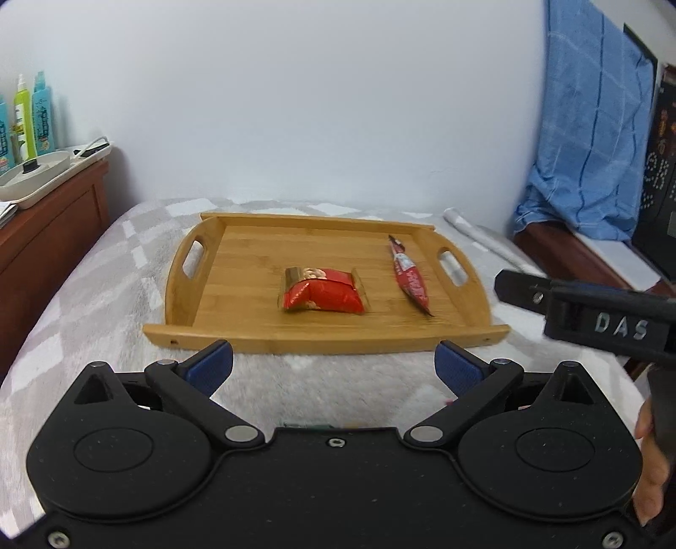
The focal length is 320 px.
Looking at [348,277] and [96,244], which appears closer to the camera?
[348,277]

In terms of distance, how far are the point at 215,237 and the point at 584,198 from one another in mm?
804

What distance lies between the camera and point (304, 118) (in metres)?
0.570

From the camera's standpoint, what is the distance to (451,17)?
457 millimetres

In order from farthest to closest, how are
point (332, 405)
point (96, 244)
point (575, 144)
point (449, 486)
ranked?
point (575, 144) → point (96, 244) → point (332, 405) → point (449, 486)

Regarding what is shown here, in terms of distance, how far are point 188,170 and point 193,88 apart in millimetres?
177

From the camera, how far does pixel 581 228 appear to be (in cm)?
59.4

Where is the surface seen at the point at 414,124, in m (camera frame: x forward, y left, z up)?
(0.596, -0.162, 0.295)

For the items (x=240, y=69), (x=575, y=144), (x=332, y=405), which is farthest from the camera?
(x=575, y=144)

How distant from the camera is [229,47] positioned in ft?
1.525

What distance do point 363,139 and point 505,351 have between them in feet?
1.576

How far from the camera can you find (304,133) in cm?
58.8

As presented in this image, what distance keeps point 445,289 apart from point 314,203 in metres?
0.361

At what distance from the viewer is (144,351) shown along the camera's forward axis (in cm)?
26.3

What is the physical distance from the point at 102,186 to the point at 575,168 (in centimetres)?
105.6

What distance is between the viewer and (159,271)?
14.42 inches

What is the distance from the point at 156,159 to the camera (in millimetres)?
568

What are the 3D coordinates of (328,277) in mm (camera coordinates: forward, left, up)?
(326, 9, -11)

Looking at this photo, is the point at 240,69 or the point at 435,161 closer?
the point at 240,69

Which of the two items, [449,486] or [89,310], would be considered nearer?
[449,486]

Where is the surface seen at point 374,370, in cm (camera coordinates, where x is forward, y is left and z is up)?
(29.0, -3.7, -10.0)

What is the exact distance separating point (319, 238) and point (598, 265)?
1.982ft

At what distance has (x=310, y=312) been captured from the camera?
0.332m
